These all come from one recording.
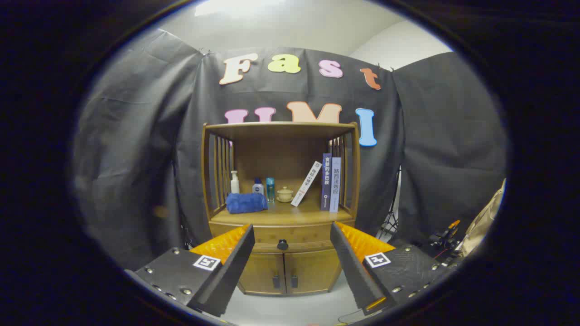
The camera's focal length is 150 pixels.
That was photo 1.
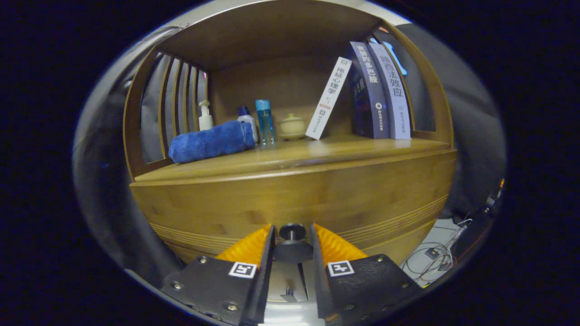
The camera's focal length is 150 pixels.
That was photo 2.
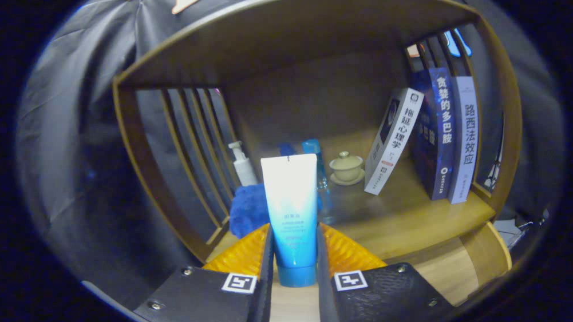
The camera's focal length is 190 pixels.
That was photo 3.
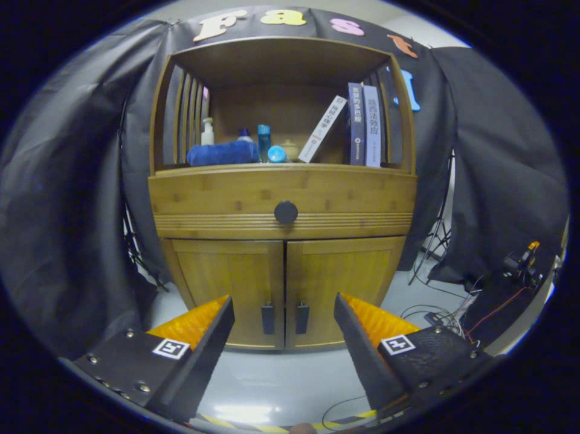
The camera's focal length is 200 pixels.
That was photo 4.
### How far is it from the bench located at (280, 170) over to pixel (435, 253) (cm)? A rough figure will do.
In the real scene, the bench located at (280, 170) and pixel (435, 253) are separated by 151 centimeters, point to point.

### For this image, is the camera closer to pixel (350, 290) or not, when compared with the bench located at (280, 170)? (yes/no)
No.

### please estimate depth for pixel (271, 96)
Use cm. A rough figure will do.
Pixel (271, 96) sits 59 centimeters from the camera.

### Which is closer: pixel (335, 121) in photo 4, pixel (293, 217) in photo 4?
Checking pixel (335, 121) in photo 4 against pixel (293, 217) in photo 4, the one with less depth is pixel (293, 217) in photo 4.

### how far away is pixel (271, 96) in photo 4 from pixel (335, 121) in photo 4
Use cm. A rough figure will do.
Measured point to point, pixel (335, 121) in photo 4 and pixel (271, 96) in photo 4 are 29 centimeters apart.

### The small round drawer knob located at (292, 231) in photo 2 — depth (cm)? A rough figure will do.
Relative to the camera, the small round drawer knob located at (292, 231) in photo 2 sits at a depth of 13 centimeters.

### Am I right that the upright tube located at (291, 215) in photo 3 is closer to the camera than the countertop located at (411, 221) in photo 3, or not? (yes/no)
Yes.

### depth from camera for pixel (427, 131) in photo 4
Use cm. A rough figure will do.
Looking through the camera, pixel (427, 131) in photo 4 is about 71 centimeters away.

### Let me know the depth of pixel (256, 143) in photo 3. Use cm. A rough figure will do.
The estimated depth of pixel (256, 143) in photo 3 from the camera is 53 centimeters.

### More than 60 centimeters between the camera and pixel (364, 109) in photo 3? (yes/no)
No.

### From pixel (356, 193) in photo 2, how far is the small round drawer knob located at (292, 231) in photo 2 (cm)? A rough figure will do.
Taking depth into account, pixel (356, 193) in photo 2 and the small round drawer knob located at (292, 231) in photo 2 are 8 centimeters apart.

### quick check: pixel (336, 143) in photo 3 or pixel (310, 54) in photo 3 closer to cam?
Of pixel (336, 143) in photo 3 and pixel (310, 54) in photo 3, the camera is closer to pixel (310, 54) in photo 3.

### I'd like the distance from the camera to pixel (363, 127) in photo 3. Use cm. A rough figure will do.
Seen from the camera, pixel (363, 127) in photo 3 lies at a depth of 47 centimeters.

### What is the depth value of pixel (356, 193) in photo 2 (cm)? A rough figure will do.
The photo places pixel (356, 193) in photo 2 at a depth of 13 centimeters.

